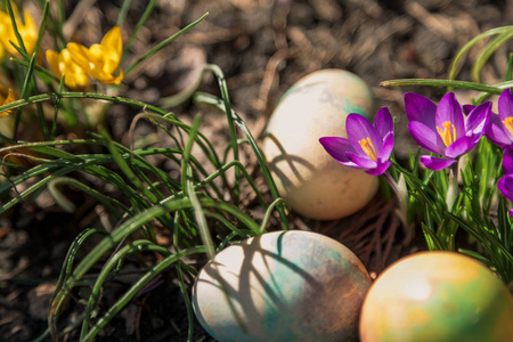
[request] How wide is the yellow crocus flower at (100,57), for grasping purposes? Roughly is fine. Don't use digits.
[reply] Two centimetres
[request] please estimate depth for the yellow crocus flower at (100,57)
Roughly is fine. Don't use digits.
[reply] Thirty-five centimetres
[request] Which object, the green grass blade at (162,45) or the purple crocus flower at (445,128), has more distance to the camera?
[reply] The green grass blade
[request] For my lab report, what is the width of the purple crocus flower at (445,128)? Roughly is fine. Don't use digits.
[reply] Three centimetres
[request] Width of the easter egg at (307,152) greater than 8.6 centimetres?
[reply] No
